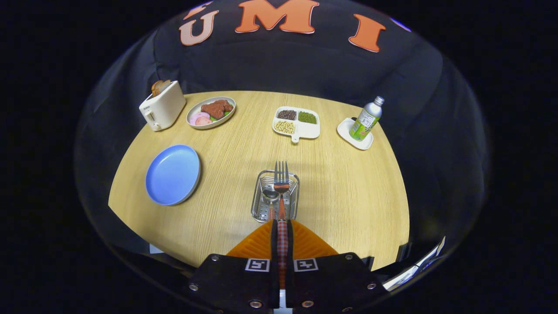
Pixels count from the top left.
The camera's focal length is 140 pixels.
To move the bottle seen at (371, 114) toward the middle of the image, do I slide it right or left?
left
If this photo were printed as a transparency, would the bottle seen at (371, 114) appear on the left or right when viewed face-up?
right
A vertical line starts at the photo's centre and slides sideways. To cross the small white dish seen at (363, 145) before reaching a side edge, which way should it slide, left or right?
right
